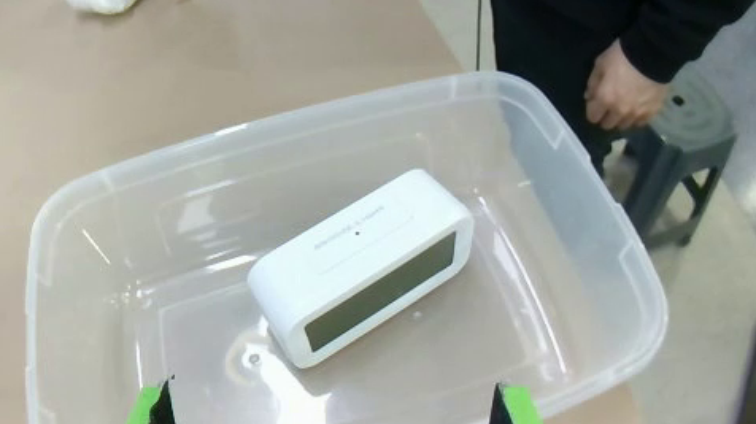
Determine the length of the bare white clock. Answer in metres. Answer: around 0.133m
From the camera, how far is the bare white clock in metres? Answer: Approximately 0.319m.
